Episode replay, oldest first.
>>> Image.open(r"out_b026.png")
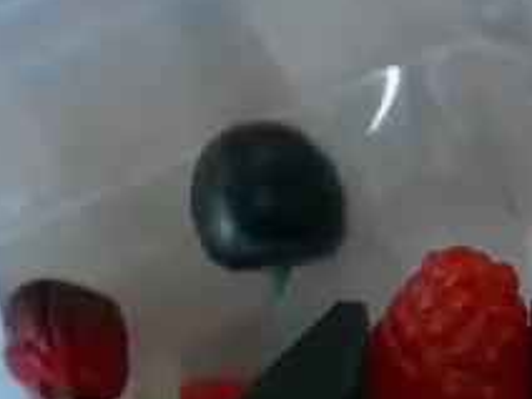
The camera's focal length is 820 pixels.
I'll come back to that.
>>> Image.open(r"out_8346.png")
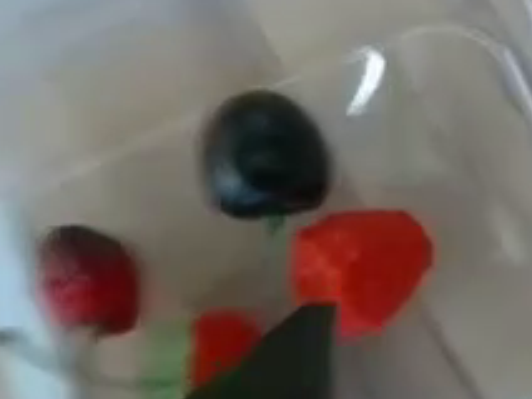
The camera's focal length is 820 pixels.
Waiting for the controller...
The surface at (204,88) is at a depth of 17.7 cm.
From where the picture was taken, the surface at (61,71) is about 18.4 cm away.
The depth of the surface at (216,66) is 17.6 cm.
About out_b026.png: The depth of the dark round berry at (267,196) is 13.5 cm.
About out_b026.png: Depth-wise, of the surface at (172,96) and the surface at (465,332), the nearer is the surface at (465,332).
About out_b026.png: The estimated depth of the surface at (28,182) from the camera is 16.2 cm.
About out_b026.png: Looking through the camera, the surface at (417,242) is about 14.3 cm away.
